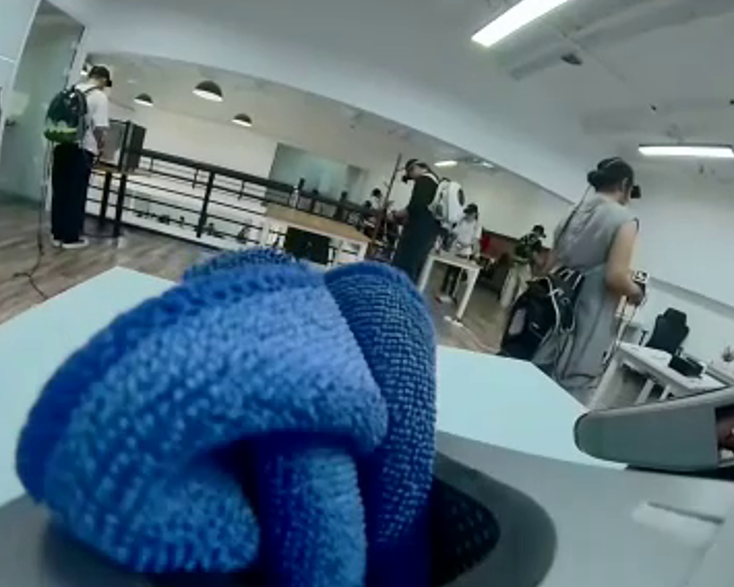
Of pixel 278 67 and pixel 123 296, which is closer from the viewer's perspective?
pixel 123 296

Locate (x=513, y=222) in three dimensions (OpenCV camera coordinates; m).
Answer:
(2.649, -1.246, 5.268)

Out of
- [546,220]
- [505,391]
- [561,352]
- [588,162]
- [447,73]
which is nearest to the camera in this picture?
[505,391]

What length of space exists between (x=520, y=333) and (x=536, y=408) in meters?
0.788

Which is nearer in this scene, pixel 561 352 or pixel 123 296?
pixel 123 296

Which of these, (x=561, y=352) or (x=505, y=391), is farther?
(x=561, y=352)

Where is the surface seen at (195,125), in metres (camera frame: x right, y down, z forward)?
(-2.571, -2.540, 3.884)

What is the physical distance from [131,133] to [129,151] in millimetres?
188

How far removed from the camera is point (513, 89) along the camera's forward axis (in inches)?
140.22

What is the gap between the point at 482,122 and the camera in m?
3.653

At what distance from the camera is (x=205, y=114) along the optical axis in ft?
12.653

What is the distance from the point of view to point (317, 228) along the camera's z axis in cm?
268.4

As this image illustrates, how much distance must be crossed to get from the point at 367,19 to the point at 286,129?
1936mm

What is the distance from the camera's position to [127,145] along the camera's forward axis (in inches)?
84.24

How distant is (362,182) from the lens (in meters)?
4.655

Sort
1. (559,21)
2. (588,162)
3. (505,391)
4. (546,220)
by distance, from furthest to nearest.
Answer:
(546,220) > (588,162) > (559,21) > (505,391)

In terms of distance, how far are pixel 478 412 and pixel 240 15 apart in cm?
420.9

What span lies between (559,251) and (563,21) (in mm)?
2849

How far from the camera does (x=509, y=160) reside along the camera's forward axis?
3907 mm

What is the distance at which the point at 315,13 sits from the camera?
2731 mm

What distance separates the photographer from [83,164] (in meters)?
1.819

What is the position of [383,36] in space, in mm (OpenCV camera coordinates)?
(254, -3037, 3000)

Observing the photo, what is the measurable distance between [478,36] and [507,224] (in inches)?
143.57
